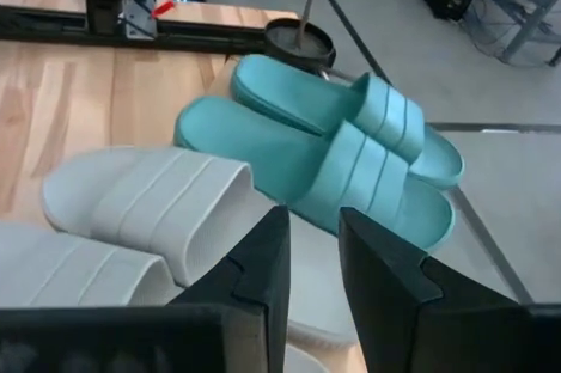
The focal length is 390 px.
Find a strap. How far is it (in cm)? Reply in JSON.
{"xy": [364, 171], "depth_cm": 32.1}
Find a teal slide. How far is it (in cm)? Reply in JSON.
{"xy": [321, 175], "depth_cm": 31.3}
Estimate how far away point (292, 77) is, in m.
0.42
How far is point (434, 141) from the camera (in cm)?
40.9
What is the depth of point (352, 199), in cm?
31.6
